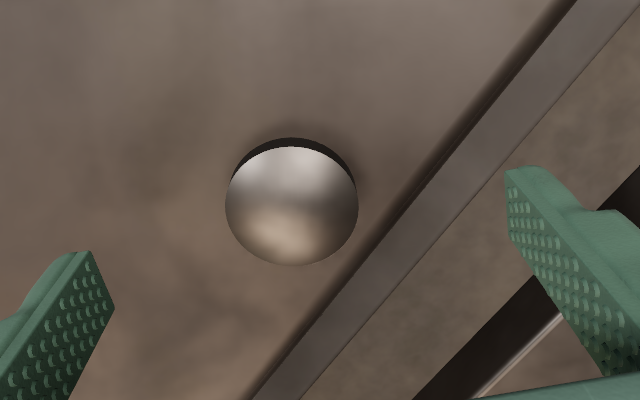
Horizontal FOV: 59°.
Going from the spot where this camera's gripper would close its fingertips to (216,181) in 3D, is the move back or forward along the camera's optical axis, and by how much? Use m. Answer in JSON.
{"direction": "forward", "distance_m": 0.020}

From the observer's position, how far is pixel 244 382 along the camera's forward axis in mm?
208

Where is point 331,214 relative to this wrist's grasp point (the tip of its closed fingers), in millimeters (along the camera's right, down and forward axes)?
(9, -7, 12)

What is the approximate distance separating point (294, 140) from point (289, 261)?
0.125 ft

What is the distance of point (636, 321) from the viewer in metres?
0.087

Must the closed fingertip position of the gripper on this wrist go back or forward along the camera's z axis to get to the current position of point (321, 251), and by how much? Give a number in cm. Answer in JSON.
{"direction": "forward", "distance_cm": 2.0}

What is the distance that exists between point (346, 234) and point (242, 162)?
38 mm

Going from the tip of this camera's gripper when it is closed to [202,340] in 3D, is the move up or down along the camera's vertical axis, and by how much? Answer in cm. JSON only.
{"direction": "down", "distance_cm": 3.8}

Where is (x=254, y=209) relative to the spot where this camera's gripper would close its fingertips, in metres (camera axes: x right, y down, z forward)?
(-0.014, -0.009, 0.011)

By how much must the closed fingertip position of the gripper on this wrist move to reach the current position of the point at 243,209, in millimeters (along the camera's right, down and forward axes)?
(-17, -9, 13)

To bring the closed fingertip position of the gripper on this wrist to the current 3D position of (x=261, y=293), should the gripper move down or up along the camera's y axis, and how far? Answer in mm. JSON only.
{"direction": "down", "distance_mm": 20}

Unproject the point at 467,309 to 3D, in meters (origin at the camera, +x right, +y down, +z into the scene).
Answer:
(0.294, 0.218, 1.120)

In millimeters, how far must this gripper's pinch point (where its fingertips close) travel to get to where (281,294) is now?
45

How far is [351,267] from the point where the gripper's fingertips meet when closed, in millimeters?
41

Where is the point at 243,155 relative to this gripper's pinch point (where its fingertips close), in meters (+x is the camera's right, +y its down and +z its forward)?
(-0.018, -0.025, 0.017)

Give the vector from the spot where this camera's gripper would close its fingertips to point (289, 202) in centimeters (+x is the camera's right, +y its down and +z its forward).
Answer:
(-0.3, -1.1, 1.0)

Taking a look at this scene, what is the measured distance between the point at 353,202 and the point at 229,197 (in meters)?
0.037

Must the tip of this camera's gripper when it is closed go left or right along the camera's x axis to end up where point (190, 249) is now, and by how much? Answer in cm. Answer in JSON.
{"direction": "left", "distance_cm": 3.7}

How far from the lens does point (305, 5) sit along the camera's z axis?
5.94 inches

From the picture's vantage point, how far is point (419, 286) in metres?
1.094
